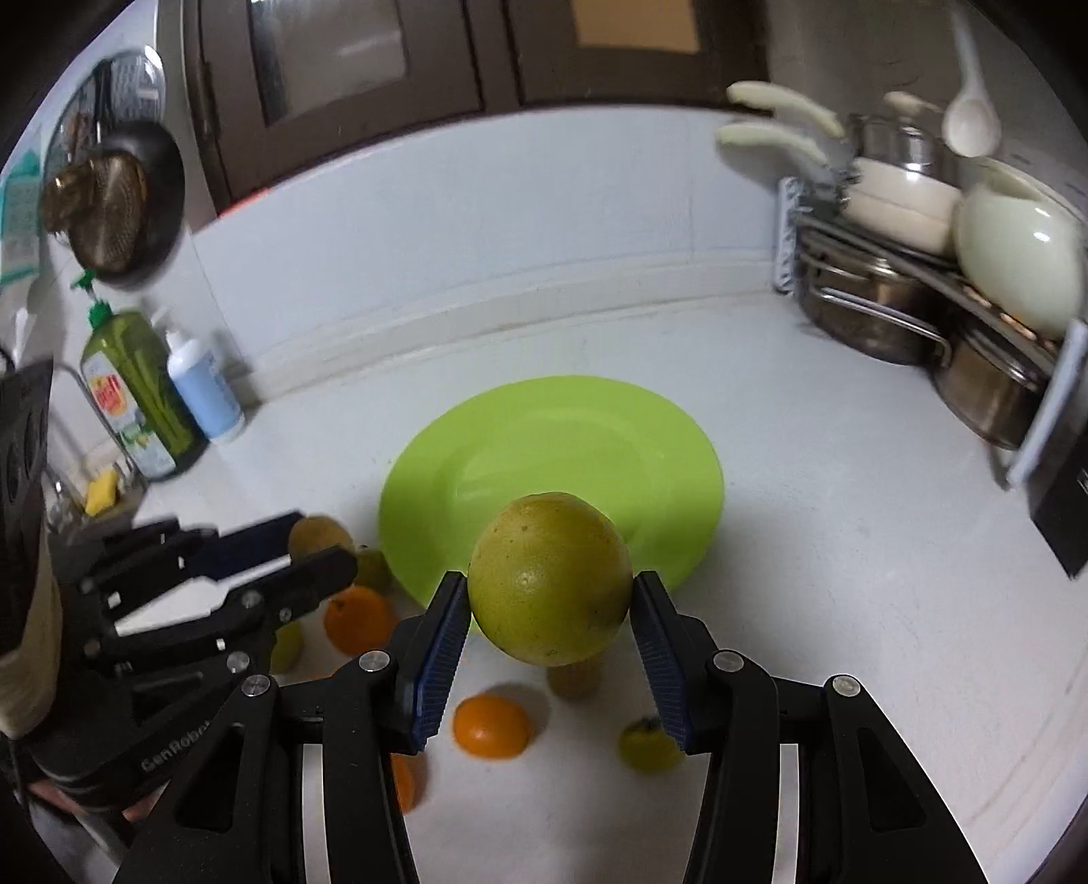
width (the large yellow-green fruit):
1.8 inches
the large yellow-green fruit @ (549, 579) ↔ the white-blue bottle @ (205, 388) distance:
18.6 inches
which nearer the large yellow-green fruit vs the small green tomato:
the large yellow-green fruit
